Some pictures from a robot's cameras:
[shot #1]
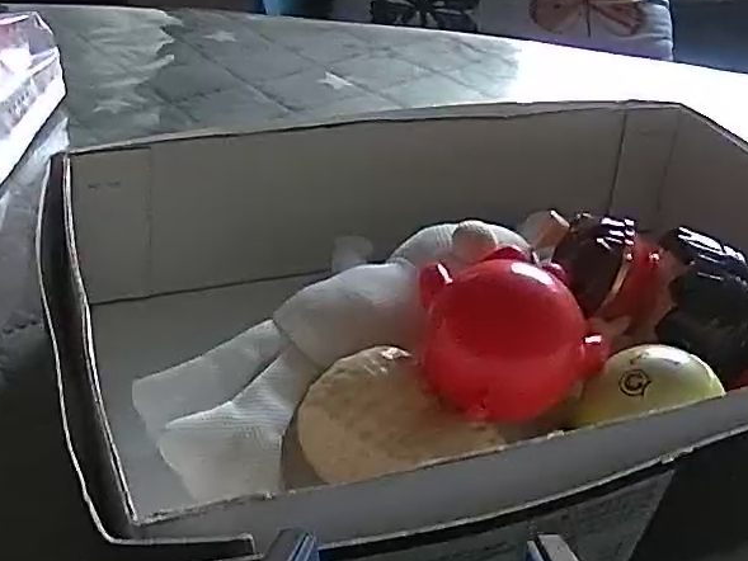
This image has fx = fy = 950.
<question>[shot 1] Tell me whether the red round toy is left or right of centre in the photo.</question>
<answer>right</answer>
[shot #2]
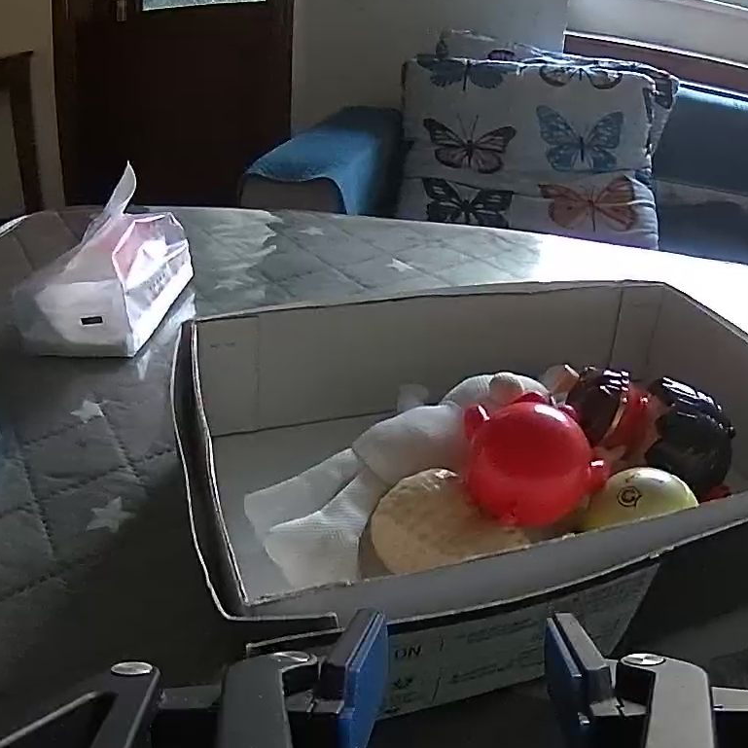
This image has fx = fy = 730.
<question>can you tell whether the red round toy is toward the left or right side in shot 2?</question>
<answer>right</answer>
